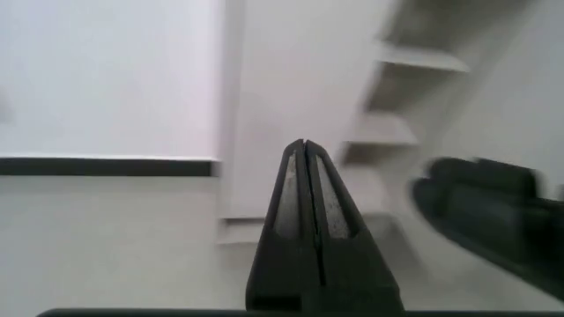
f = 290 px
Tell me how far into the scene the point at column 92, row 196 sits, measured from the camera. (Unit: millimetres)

734 mm

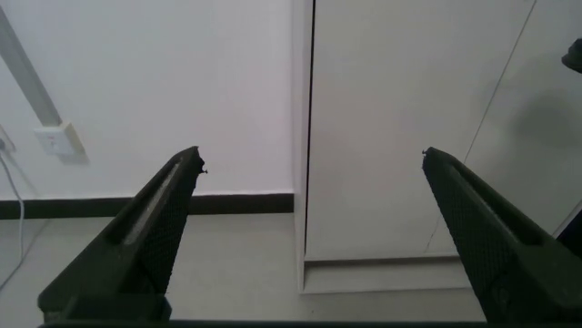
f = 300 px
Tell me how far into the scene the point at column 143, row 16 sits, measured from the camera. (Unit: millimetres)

491 mm

